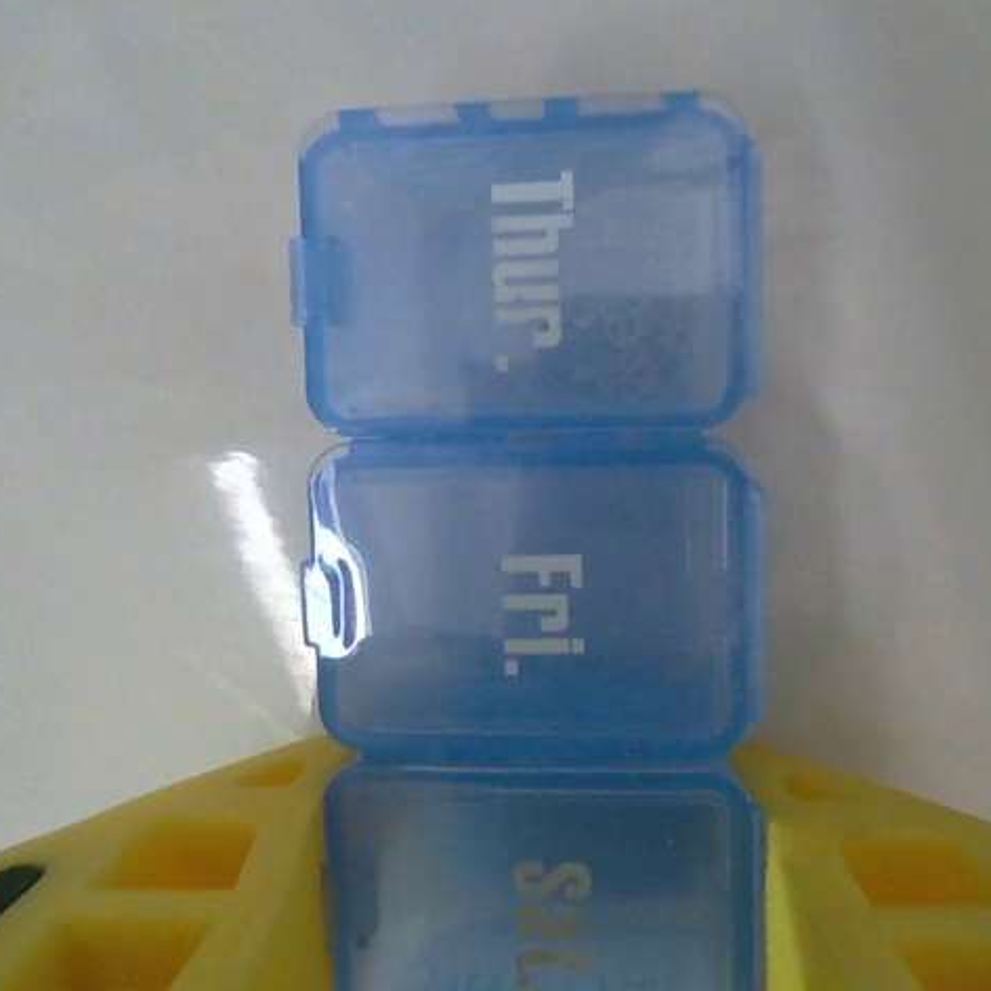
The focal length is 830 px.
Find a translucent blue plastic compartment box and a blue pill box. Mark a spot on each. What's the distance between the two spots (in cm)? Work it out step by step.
Translucent blue plastic compartment box: pixel (511, 265), depth ≈ 6.9 cm
Blue pill box: pixel (521, 601), depth ≈ 6.9 cm
Gap in the image plane ≈ 2.8 cm
Depth gap = 6.9 − 6.9 = 0.0 cm
Distance = √(gap in the image plane² + depth gap²) = √(2.8² + 0.0²) = 2.8 cm
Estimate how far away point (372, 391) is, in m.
0.071
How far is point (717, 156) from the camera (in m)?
0.067
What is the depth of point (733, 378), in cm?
6.9
